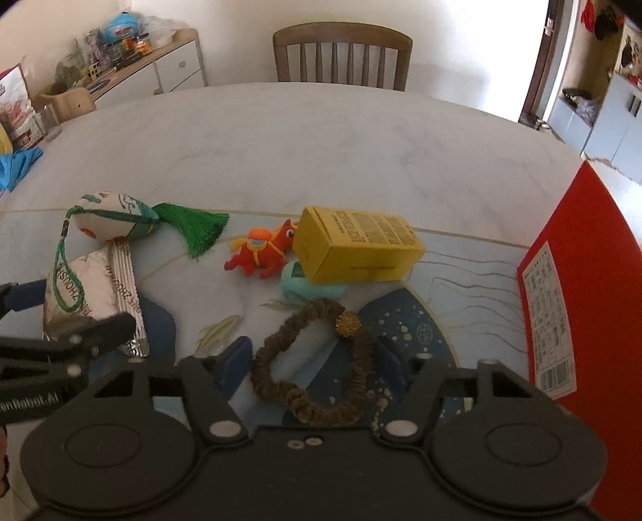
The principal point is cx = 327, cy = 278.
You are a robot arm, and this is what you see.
x, y, z in mm of the orange toy relative to the camera (x right, y down, z forward)? -> (-33, -16, 191)
I need the 3D location of the silver foil packet in the camera's coordinate frame (x right, y down, z forward). What is it in mm? -> (-145, -1, 170)
